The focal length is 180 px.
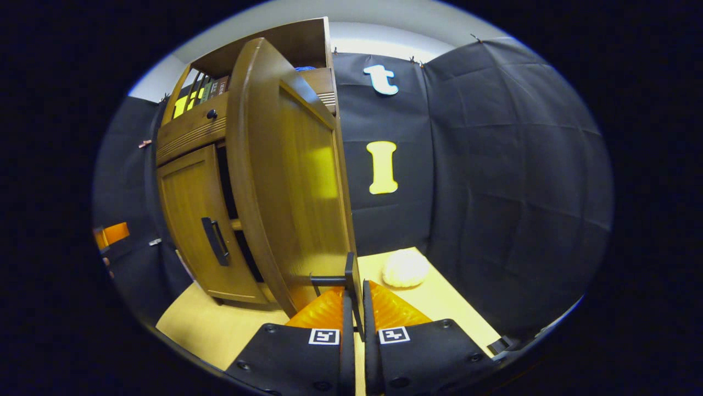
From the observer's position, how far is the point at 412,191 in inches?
38.66

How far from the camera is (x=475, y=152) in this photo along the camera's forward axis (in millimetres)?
663

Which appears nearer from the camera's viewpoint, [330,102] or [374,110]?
[330,102]

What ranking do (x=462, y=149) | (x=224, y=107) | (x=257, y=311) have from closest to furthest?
(x=224, y=107), (x=257, y=311), (x=462, y=149)

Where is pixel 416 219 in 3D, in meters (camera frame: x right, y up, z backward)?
(0.396, -0.118, -1.034)

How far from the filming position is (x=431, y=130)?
92.1 cm

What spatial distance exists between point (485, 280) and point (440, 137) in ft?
3.10

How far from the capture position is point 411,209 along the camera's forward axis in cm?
100.9

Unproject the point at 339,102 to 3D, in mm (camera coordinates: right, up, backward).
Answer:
(-68, 594, -777)

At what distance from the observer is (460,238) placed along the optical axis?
2.718ft

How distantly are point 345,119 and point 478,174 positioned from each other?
72.9 cm

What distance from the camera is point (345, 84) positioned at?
75.6 centimetres

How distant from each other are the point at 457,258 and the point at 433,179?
0.57m

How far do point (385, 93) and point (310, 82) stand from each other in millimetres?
731

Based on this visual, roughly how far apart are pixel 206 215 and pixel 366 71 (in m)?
1.10

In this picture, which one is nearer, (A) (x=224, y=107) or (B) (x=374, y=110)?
(A) (x=224, y=107)

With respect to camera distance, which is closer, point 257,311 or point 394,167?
point 257,311

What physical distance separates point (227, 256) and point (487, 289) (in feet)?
3.68

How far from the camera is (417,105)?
2.862 feet

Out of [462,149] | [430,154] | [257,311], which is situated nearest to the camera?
[257,311]

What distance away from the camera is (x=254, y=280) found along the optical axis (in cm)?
37.7

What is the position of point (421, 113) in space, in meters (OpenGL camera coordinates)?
(0.422, 0.617, -0.889)

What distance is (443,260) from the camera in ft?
3.13
